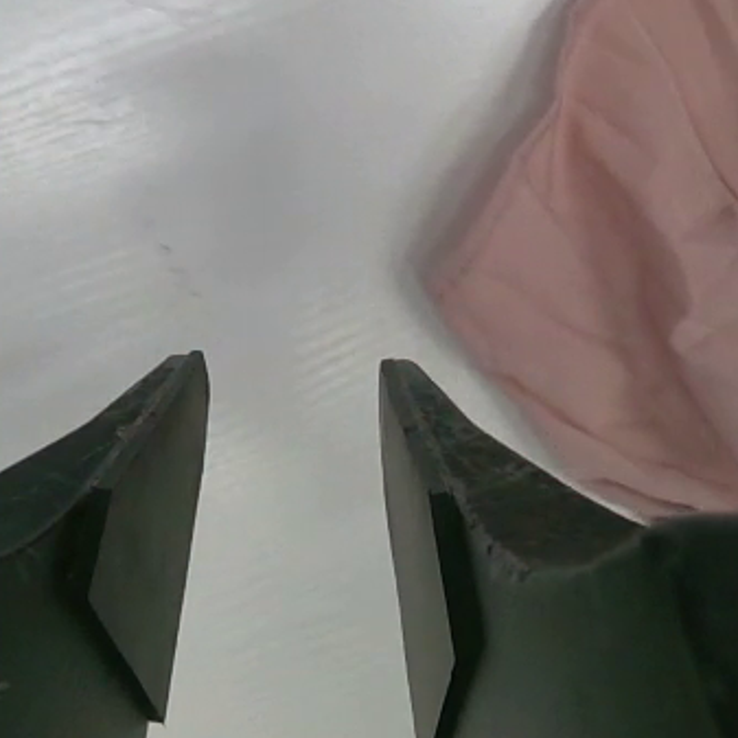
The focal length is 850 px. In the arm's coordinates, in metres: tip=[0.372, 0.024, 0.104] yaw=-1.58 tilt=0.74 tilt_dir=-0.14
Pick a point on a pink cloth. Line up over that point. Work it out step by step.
Pink cloth: pixel (734, 272)
Where the gripper would land: (261, 272)
Error right in the image ≈ 0.130 m
Error up in the image ≈ -0.001 m
Image right, in the arm's axes = (cos(yaw), sin(yaw)) = (cos(-1.58), sin(-1.58)) = (-0.009, -1.000)
Image up, in the arm's axes = (-sin(yaw), cos(yaw)) = (1.000, -0.009)
Move = error right * image right + error up * image up = 0.130 * (-0.009, -1.000) + (-0.001) * (1.000, -0.009) = (-0.002, -0.130) m
Goal = tip + move = (0.372, 0.024) + (-0.002, -0.130) = (0.370, -0.106) m
Distance to move = sqrt((-0.002)^2 + (-0.130)^2) = 0.130 m
Lined up before the move (within 0.02 m)? 0.130 >= 0.02, so no
